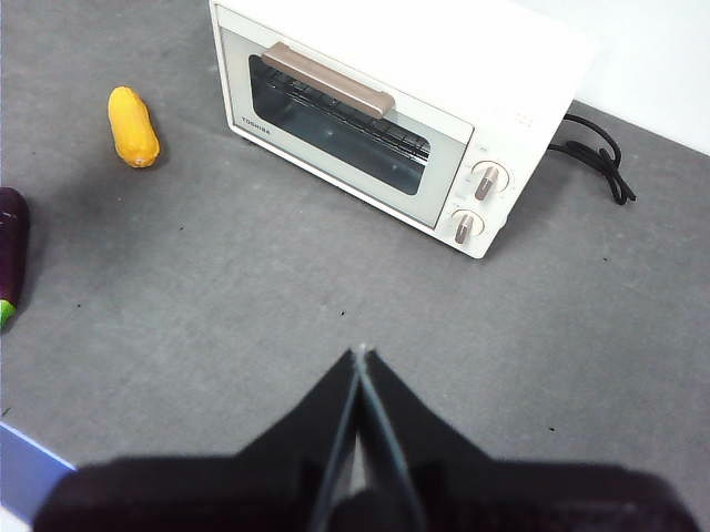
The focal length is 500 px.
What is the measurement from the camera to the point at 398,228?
63.0cm

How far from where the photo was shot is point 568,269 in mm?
628

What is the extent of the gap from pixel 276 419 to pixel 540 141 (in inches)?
14.07

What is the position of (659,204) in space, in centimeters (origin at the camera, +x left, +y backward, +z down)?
(-41.6, -71.0, -8.5)

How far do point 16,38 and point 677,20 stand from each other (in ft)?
3.032

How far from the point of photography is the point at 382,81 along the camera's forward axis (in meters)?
0.469

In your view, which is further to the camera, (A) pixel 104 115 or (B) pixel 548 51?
(A) pixel 104 115

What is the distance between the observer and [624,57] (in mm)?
732

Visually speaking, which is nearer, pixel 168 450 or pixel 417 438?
pixel 417 438

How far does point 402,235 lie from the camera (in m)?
0.625

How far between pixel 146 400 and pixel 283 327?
148mm

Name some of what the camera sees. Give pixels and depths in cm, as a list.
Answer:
- dark purple eggplant (12, 249): 51.7 cm

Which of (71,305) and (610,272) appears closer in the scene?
(71,305)

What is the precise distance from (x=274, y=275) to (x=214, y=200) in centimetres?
13.1

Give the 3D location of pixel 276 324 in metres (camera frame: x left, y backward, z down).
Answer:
(0.095, -0.540, 0.065)

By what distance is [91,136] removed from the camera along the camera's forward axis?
25.37 inches

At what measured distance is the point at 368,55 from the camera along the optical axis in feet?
1.571

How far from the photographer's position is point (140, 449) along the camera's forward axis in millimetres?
457
